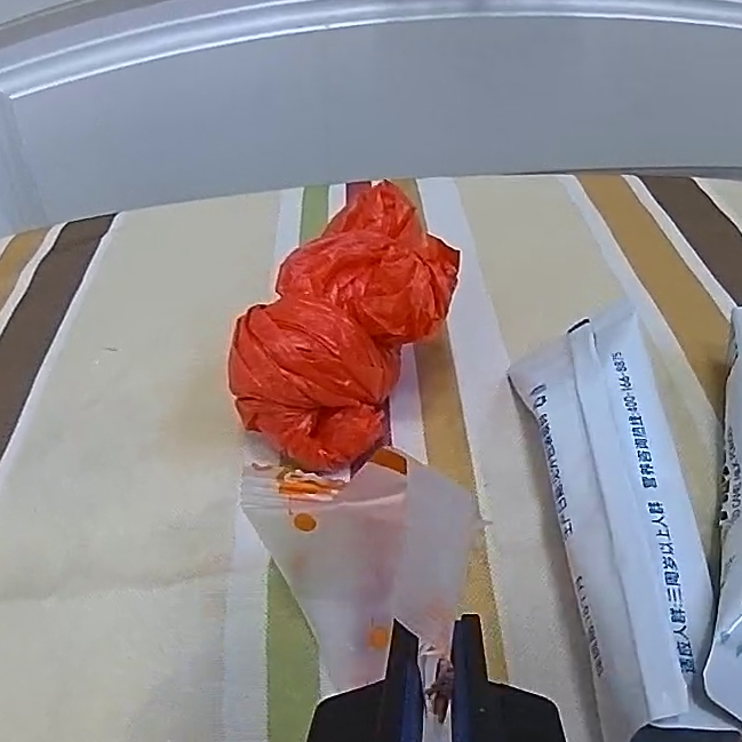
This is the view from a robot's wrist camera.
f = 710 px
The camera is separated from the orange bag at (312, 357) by 0.172m.
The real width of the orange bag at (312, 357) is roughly 0.041m.
